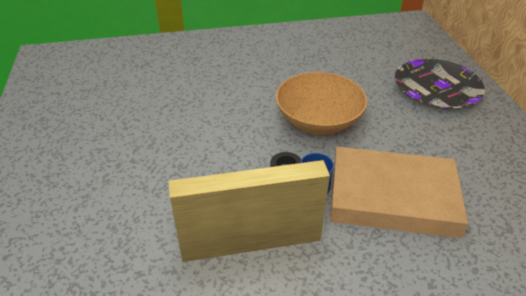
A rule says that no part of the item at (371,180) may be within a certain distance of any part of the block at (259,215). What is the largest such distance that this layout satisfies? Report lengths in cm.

2

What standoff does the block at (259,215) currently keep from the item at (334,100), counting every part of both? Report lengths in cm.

16

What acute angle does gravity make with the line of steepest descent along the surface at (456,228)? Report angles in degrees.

0

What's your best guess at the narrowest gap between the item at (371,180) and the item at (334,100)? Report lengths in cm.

3

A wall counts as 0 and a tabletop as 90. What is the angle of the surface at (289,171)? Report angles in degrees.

90

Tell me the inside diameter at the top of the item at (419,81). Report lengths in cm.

16

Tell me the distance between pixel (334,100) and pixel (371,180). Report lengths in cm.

23

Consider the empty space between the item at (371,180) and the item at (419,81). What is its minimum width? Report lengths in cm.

16

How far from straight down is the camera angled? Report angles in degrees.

48

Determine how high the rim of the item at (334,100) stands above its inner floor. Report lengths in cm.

5

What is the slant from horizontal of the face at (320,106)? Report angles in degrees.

2

